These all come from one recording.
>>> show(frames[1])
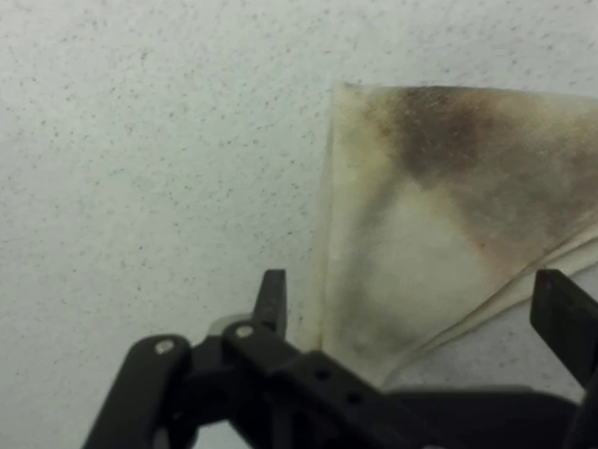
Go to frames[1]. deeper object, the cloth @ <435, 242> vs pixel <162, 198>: pixel <162, 198>
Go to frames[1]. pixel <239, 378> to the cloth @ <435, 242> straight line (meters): 0.155
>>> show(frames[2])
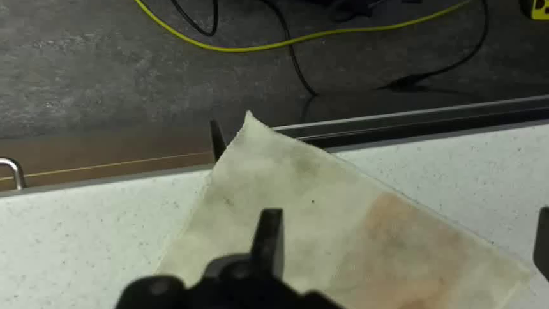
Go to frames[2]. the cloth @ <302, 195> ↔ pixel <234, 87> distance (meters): 0.824
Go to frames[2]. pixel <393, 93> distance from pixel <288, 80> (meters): 0.271
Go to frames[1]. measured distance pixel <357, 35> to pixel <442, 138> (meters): 0.065
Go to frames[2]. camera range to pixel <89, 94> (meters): 1.112
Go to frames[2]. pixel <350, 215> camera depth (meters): 0.367
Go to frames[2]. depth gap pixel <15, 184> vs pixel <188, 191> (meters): 0.126
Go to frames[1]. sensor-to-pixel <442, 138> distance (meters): 0.223
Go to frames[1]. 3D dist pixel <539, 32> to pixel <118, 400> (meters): 0.219
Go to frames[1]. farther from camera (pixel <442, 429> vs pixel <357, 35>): pixel <357, 35>
